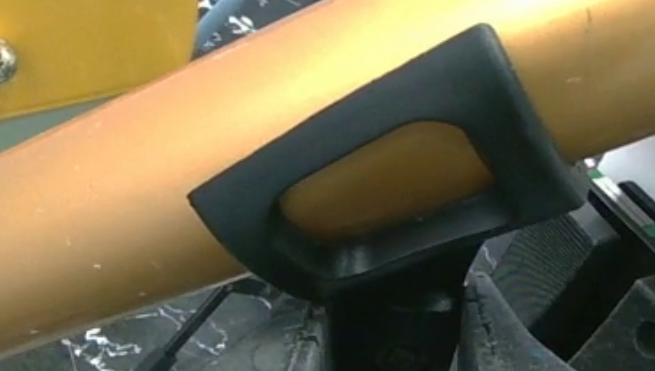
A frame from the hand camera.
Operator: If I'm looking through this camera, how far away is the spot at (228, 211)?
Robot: It's 10.0 cm away.
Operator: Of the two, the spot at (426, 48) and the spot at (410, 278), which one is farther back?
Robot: That's the spot at (410, 278).
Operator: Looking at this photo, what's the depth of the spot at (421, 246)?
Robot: 10.2 cm.
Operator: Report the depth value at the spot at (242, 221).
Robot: Close to 10.0 cm.
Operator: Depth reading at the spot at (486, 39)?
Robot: The camera is 8.5 cm from the spot at (486, 39).
